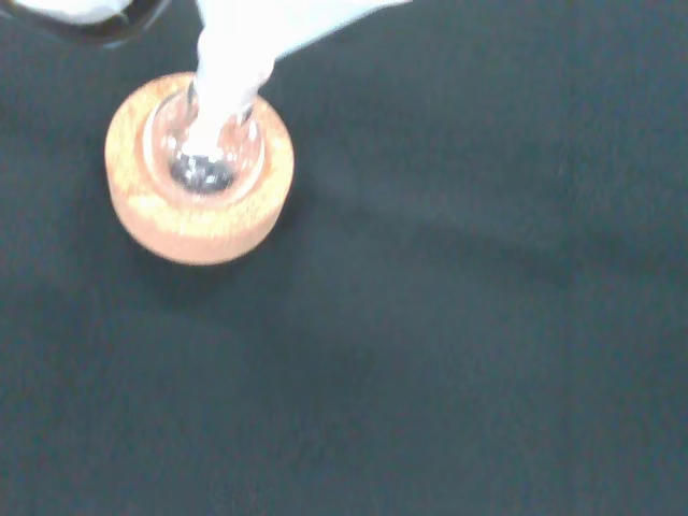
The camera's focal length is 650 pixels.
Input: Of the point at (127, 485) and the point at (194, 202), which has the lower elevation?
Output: The point at (127, 485)
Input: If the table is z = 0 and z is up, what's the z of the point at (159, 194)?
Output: 28 mm
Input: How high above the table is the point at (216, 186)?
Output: 31 mm
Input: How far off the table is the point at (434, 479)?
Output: 0 mm
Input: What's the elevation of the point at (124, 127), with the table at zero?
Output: 28 mm
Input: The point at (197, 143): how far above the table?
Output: 47 mm
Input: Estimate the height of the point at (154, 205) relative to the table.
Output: 27 mm
